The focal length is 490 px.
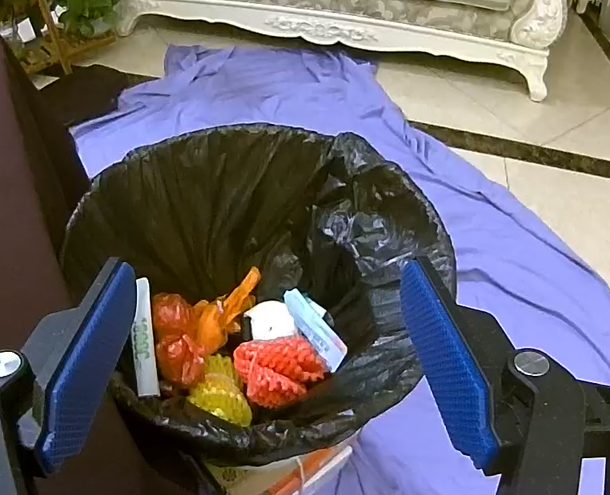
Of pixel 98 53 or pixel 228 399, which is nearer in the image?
pixel 228 399

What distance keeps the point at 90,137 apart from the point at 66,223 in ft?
3.549

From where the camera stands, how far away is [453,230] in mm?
1099

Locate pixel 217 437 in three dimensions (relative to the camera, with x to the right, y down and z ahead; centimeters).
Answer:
(-4.2, 9.8, 23.7)

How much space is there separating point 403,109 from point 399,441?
102.9 centimetres

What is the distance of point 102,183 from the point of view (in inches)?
13.67

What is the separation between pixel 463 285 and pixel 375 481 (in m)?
0.464

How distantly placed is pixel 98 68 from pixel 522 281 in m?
1.466

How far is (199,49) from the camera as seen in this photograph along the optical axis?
1.626 meters

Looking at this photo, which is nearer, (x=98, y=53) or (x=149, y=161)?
(x=149, y=161)

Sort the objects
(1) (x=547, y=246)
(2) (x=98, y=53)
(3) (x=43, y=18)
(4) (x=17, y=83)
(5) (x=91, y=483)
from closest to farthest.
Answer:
(5) (x=91, y=483), (4) (x=17, y=83), (1) (x=547, y=246), (3) (x=43, y=18), (2) (x=98, y=53)

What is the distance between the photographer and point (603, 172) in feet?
4.264

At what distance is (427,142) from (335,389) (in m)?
1.125

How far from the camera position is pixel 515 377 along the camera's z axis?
3.00 inches

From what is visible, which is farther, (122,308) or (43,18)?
(43,18)

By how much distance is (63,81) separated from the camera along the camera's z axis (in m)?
1.462

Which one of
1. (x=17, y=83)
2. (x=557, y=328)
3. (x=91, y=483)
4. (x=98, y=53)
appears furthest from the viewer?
(x=98, y=53)

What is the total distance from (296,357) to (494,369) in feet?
0.924

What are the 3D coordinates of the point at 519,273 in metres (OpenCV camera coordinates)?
(0.470, 0.073, 1.019)

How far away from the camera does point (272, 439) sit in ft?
0.775

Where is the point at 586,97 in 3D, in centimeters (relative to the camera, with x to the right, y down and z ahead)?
(108.6, -51.3, 160.2)

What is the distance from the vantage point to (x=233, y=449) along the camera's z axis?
0.769ft

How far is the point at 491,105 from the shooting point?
1.498 metres
